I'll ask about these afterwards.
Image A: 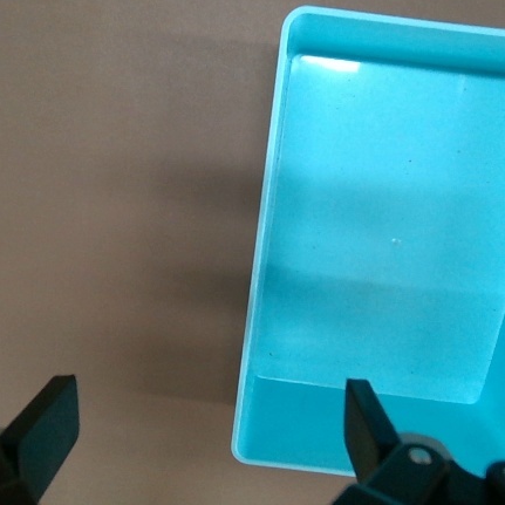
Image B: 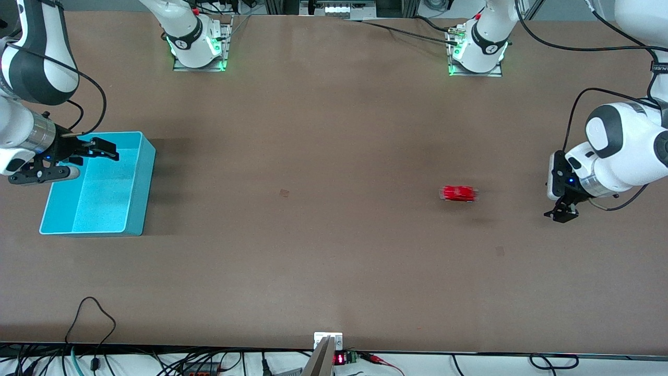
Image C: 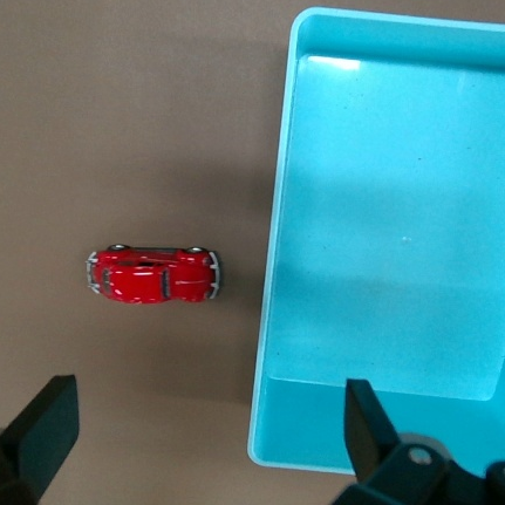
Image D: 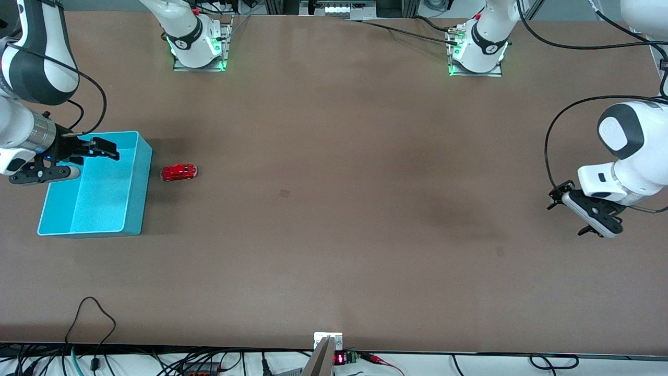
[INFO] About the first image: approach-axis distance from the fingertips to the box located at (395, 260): 23.5 centimetres.
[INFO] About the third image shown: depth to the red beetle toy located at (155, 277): 37.8 centimetres.
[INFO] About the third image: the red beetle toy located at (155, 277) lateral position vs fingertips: 6.2 centimetres to the left.
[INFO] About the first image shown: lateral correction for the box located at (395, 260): Right.
